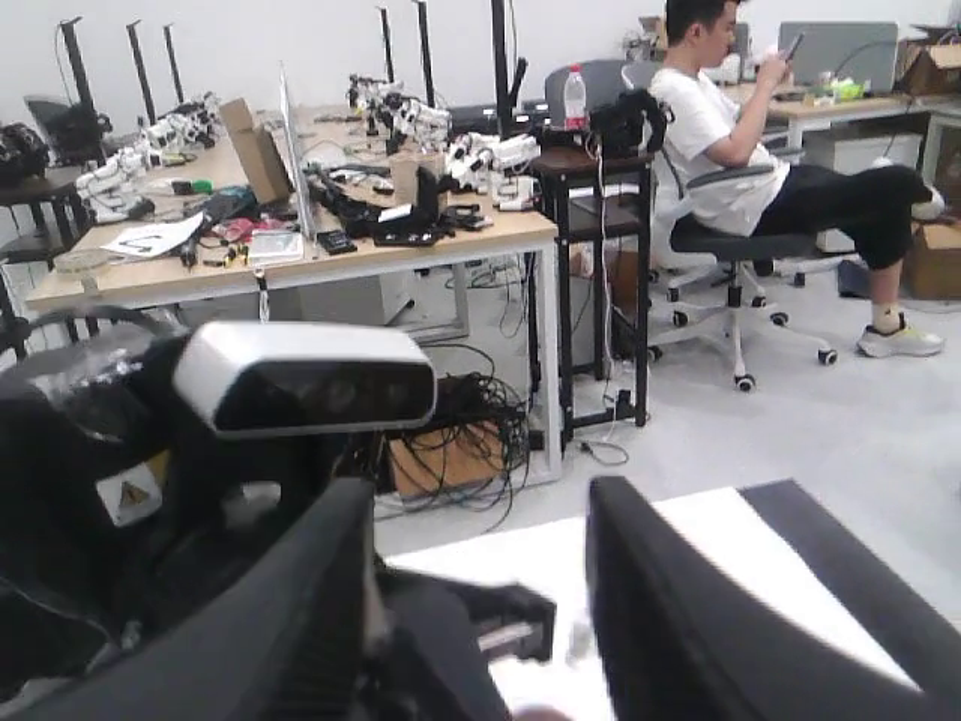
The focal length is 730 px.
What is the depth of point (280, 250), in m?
1.801
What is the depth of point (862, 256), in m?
2.507
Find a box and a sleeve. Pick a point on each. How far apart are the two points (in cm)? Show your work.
Box: at (256, 146), depth ≈ 213.8 cm
Sleeve: at (698, 126), depth ≈ 219.8 cm
Offset across the image ≈ 130.2 cm
Depth offset = 219.8 − 213.8 = 6.0 cm
Distance = √(offset across the image² + depth offset²) = √(130.2² + 6.0²) = 130.3 cm
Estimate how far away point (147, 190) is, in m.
2.795
